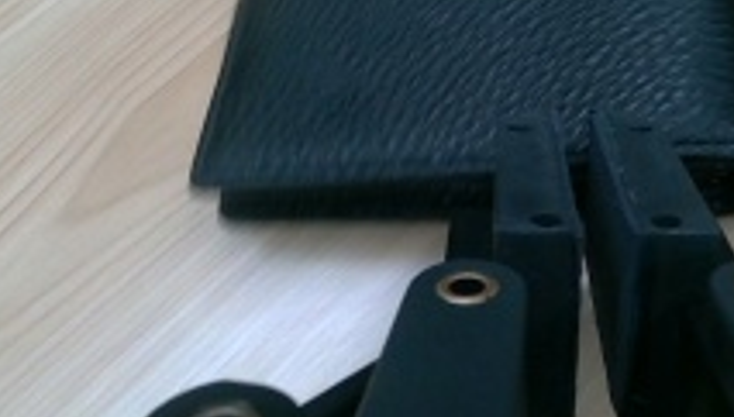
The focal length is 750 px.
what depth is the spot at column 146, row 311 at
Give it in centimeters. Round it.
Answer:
14cm.
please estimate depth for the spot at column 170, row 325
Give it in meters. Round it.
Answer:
0.14m.
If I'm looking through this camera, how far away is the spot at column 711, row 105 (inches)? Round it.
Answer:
4in.
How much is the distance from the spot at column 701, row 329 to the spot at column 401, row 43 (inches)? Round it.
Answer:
3in.
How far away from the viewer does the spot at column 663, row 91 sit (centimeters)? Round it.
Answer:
10cm.
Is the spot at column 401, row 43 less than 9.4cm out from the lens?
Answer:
No.
